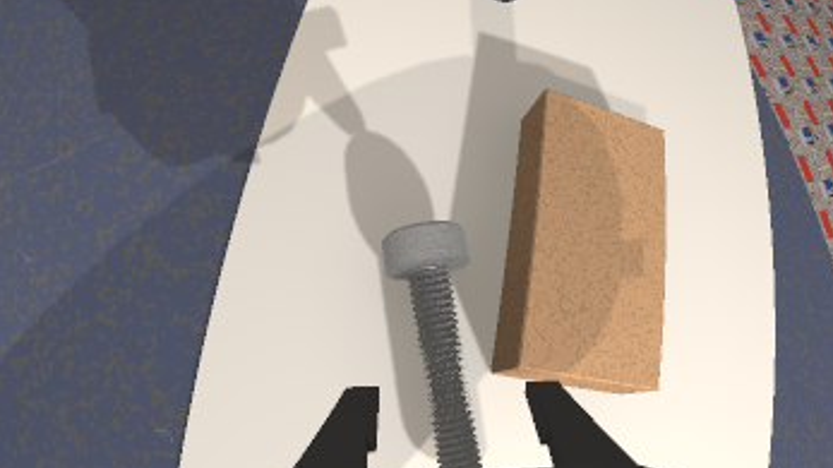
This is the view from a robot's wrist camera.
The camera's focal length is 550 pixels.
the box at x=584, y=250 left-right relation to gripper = right
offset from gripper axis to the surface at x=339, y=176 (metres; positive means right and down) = -0.038, -0.034
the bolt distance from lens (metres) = 0.187
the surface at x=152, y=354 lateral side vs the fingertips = left
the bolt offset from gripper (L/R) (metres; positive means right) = -0.002
